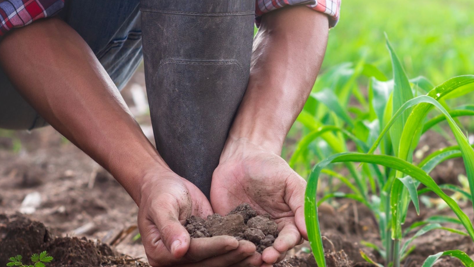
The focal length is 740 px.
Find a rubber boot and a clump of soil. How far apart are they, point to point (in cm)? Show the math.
Rubber boot: at (200, 127), depth ≈ 81.0 cm
Clump of soil: at (236, 226), depth ≈ 71.4 cm
Gap in the image plane ≈ 11.5 cm
Depth gap = 81.0 − 71.4 = 9.6 cm
Total distance = √(gap in the image plane² + depth gap²) = √(11.5² + 9.6²) = 15.0 cm
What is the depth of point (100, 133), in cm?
75.5
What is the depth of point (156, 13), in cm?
79.1
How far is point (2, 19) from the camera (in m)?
0.754
